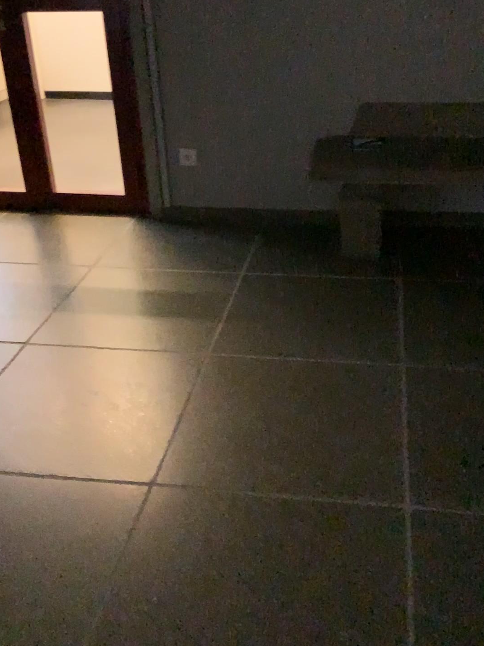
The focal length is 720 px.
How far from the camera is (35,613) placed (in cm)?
166

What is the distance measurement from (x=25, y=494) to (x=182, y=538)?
1.55 ft

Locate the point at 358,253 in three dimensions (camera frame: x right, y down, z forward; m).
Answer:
(0.52, -0.31, 3.21)

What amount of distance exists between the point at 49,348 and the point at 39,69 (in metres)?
1.70

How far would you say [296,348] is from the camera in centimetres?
260

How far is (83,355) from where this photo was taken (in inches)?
103

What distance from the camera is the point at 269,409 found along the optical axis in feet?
7.54

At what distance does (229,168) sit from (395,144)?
0.89 m

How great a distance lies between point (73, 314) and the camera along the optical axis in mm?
2888

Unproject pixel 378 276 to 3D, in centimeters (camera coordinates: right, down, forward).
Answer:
(58, -20, 305)

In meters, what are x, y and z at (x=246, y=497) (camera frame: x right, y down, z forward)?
(0.01, 0.47, 1.96)

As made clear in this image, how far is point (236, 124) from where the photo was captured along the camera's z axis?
349 cm

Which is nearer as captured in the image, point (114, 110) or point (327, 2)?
point (327, 2)

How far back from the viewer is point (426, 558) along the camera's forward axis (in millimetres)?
1738

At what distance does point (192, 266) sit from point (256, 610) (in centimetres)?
186

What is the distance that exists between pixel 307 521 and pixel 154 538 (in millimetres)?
388

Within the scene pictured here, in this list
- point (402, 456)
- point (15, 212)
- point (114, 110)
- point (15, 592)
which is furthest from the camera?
point (15, 212)

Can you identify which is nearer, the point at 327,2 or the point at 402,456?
the point at 402,456

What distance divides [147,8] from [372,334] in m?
1.88

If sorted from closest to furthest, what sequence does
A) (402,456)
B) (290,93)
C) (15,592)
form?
(15,592), (402,456), (290,93)

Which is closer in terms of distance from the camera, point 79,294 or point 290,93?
point 79,294

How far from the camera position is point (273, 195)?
363cm

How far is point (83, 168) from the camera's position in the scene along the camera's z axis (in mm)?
3885
